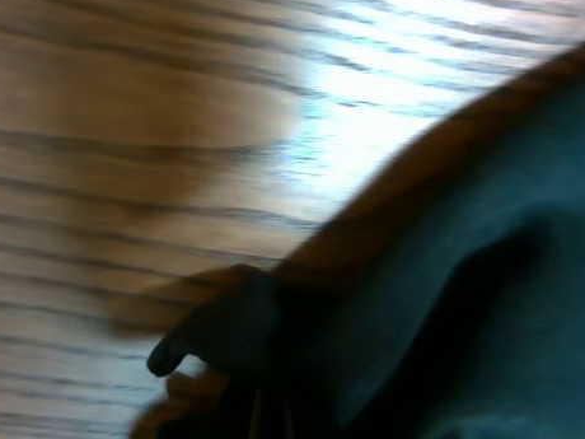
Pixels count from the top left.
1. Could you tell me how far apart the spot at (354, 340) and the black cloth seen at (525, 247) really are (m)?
0.041 m
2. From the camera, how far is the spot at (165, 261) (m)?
0.086 m
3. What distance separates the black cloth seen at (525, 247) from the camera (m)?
0.089 m
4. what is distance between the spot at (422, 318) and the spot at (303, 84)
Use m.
0.055 m
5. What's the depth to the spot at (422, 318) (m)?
0.091 m
